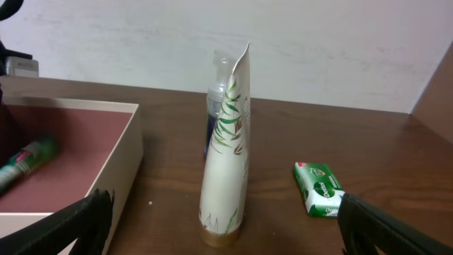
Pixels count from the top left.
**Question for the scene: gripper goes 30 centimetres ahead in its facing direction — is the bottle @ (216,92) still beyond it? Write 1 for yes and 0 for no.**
0

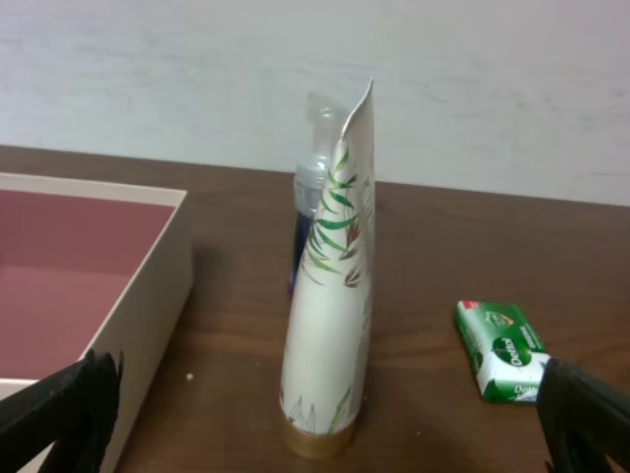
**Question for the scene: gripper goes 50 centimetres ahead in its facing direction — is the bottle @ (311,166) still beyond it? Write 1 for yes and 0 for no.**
0

